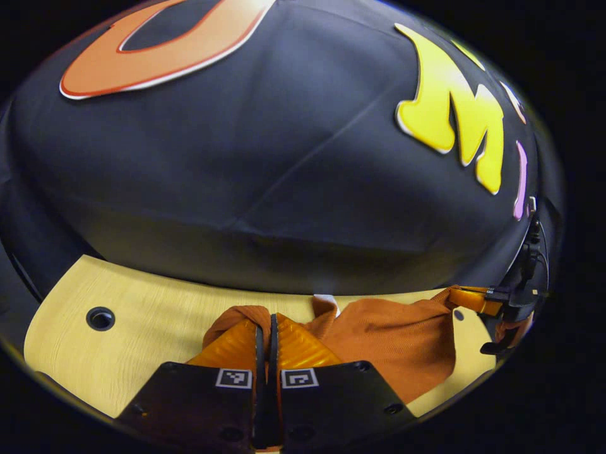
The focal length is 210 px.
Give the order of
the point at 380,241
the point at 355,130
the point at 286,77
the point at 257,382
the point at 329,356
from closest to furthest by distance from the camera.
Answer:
1. the point at 257,382
2. the point at 329,356
3. the point at 286,77
4. the point at 355,130
5. the point at 380,241

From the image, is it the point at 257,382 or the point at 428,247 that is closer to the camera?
the point at 257,382

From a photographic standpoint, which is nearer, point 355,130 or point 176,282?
point 355,130

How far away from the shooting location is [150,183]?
146 millimetres

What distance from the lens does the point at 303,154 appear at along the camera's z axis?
0.168 m

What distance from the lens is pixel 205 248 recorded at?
0.697 ft

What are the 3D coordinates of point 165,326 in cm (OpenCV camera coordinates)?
(-17.6, 15.3, 18.9)

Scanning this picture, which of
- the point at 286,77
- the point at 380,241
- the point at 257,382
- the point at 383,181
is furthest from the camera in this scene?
the point at 380,241

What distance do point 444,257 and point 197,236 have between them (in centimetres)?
40.7

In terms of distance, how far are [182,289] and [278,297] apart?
0.160 metres

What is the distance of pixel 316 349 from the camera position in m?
0.087

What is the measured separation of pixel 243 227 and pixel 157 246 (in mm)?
122

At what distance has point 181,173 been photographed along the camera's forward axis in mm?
150

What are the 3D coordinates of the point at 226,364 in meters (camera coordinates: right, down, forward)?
(-0.031, 0.072, 0.067)

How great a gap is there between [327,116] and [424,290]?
493 mm

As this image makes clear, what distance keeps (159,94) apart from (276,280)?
299 millimetres

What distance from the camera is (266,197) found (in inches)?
7.18

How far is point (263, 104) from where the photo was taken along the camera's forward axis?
0.452 feet

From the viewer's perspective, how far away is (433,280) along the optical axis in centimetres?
38.2

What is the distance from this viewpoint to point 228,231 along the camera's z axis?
0.196 m

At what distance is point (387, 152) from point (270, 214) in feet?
0.464

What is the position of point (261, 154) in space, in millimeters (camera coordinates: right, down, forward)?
(-34, -70, 160)
